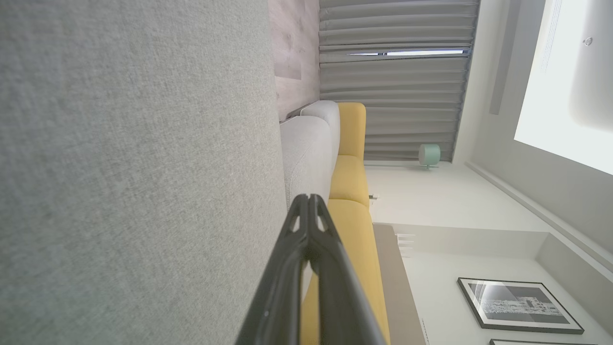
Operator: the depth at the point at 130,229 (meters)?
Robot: Somewhere near 0.122 m.
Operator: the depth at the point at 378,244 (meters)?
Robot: Somewhere near 1.769 m.
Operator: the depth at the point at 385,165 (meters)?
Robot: Somewhere near 3.529 m.
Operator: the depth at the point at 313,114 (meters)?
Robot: Somewhere near 1.730 m.
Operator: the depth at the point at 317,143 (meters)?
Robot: Somewhere near 1.021 m.
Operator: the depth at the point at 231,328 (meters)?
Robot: Somewhere near 0.227 m.
